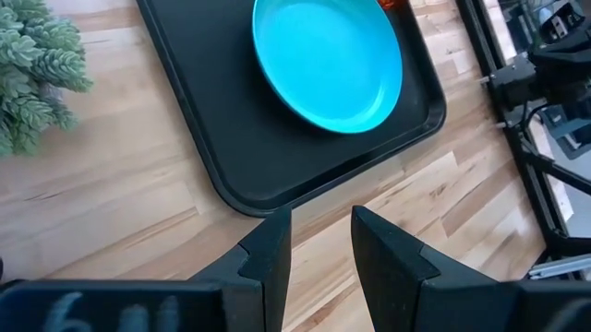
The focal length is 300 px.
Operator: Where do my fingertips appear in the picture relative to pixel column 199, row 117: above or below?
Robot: In the picture, the fingertips are below pixel column 199, row 117.
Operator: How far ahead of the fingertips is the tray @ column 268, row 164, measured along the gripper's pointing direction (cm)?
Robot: The tray @ column 268, row 164 is 26.4 centimeters ahead.
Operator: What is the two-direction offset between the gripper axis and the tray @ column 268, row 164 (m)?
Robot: Move 0.048 meters left and 0.070 meters down.
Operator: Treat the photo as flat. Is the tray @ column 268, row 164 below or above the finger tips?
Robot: In the photo, the tray @ column 268, row 164 is above the finger tips.
